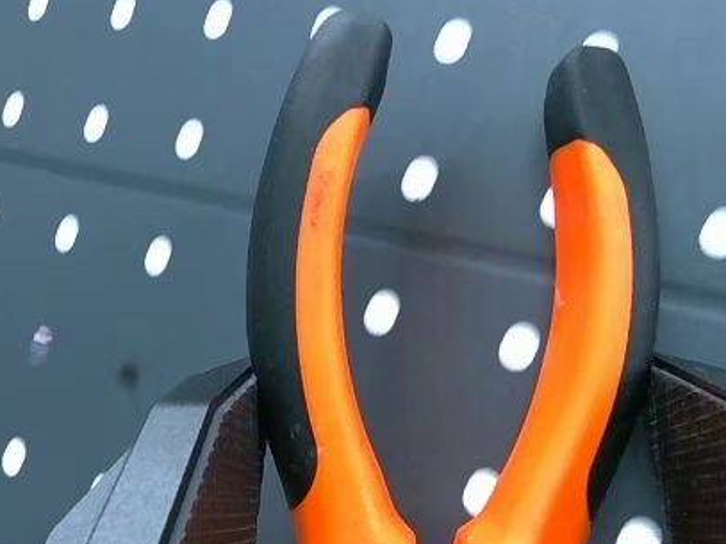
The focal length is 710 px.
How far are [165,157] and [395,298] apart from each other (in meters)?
0.056

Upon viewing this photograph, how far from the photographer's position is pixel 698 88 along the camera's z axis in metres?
0.107

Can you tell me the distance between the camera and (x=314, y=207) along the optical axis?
8.9 centimetres

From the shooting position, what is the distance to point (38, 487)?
0.138 metres

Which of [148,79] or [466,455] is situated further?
[148,79]

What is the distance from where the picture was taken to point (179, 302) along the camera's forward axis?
0.439 feet

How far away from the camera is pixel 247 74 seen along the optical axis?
0.449ft

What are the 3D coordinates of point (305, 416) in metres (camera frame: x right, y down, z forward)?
(-0.007, 0.018, 0.085)

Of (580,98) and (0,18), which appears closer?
(580,98)

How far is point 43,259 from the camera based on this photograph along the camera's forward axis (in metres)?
0.148

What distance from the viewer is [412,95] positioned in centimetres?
12.4

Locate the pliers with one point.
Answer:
[546, 437]

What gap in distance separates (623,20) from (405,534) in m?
0.085

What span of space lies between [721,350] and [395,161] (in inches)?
2.37

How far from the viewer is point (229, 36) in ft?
0.457

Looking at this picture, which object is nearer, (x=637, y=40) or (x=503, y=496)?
(x=503, y=496)

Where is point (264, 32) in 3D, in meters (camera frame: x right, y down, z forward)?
(-0.019, -0.045, 0.137)

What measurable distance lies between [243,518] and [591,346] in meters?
0.048
